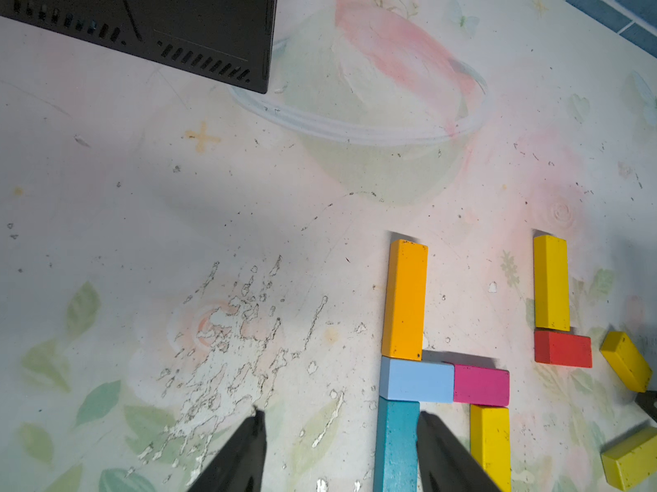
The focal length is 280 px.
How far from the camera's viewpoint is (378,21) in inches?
10.94

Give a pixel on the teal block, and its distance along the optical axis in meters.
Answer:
(396, 443), 0.198 meters

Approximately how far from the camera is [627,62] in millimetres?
399

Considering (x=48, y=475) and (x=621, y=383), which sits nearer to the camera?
(x=48, y=475)

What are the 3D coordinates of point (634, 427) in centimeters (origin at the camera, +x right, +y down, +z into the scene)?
(34.1, 18.8, 28.0)

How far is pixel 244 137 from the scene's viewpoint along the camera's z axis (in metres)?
0.221

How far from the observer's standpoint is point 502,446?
0.219 metres

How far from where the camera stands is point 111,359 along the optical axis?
0.577 feet

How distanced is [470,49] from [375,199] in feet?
0.704

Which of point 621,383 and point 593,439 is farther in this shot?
point 621,383

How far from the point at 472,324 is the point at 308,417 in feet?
0.536

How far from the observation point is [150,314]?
0.185m

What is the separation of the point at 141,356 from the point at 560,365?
1.151 feet

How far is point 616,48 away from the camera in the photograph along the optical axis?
1.303ft

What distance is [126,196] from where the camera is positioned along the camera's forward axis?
0.636 feet

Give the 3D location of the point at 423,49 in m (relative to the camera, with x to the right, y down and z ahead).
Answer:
(0.099, -0.190, 0.288)

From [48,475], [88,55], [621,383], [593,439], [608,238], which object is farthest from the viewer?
[608,238]

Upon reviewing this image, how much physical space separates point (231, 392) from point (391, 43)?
32.2cm
